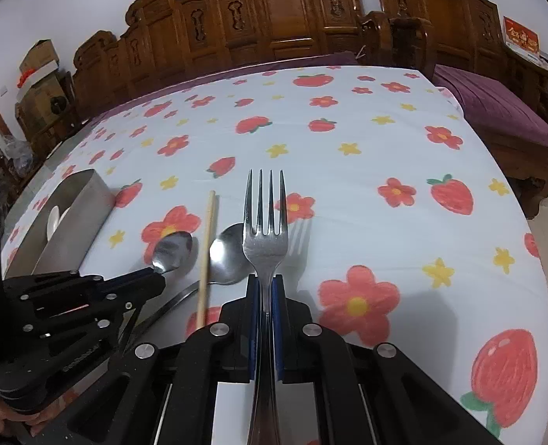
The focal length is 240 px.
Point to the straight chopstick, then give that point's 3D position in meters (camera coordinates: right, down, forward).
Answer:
(205, 249), at (-0.057, 0.022, 0.193)

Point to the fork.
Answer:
(265, 230)

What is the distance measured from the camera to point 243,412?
0.367 ft

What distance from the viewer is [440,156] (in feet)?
0.702

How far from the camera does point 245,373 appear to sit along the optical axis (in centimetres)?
6.4

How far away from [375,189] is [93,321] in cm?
23.2

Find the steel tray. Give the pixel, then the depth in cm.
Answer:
[78, 225], 21.5 cm

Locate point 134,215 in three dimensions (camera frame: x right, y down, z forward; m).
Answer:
(-0.164, -0.009, 0.250)

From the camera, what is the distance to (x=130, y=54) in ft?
3.429

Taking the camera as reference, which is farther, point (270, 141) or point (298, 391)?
point (270, 141)

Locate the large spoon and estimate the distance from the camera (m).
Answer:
[228,252], 0.172 m

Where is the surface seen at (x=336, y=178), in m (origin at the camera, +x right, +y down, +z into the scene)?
(0.059, -0.042, 0.220)

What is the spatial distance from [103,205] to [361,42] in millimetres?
1154

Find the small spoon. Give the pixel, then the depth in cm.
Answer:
(172, 251), 17.8 cm

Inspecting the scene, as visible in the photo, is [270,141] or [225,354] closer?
[225,354]

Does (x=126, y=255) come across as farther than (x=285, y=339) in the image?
Yes

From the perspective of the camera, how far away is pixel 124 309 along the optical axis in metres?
0.123

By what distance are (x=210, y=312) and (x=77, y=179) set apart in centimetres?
30.7

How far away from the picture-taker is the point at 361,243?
0.172 m

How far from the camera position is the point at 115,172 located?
336mm

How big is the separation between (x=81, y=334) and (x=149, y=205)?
0.636 ft

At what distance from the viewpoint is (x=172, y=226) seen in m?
0.224
